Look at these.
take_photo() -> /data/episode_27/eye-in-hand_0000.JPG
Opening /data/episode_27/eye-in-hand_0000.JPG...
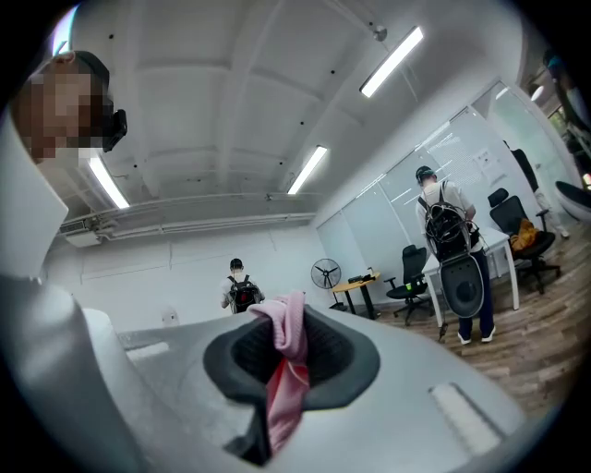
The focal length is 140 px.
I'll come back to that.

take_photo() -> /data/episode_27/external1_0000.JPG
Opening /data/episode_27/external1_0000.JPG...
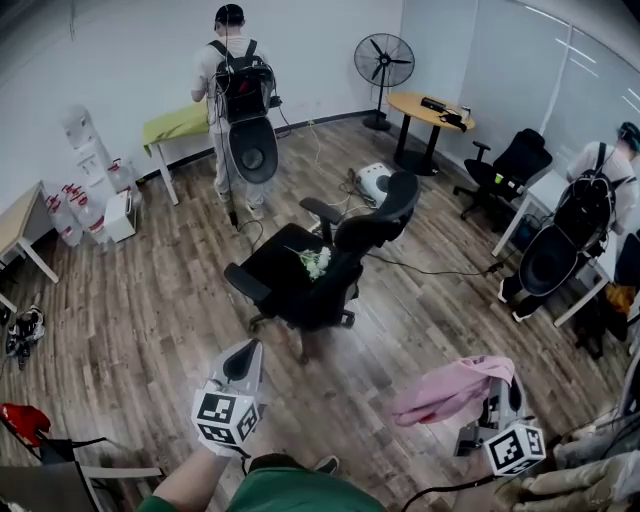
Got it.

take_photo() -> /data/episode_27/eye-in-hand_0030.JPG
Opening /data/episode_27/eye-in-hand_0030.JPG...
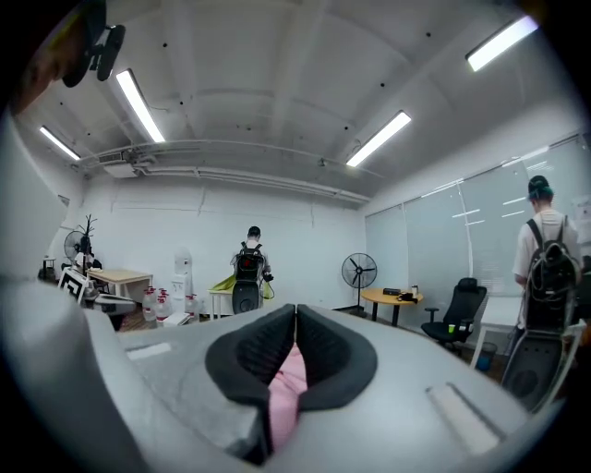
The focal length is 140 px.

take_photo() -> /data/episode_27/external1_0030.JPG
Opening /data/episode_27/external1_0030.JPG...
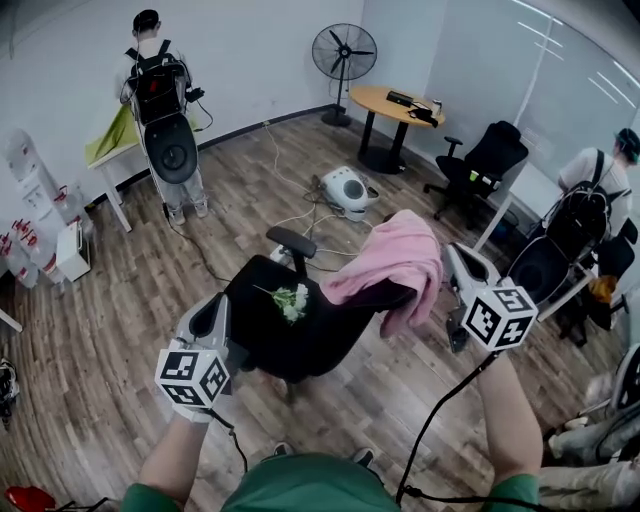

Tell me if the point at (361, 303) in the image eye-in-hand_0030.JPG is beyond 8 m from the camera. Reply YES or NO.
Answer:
NO
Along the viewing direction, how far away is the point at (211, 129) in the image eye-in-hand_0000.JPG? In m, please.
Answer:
1.86 m
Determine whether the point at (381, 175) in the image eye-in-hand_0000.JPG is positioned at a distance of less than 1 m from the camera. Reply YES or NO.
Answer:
NO
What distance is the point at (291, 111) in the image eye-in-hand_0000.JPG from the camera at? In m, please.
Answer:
2.05 m
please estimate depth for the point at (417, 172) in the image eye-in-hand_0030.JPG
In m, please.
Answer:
2.03 m
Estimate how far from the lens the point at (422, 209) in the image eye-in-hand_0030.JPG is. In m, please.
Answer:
1.98 m
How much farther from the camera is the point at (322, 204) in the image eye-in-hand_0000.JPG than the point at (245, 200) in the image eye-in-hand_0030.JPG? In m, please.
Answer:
1.03 m
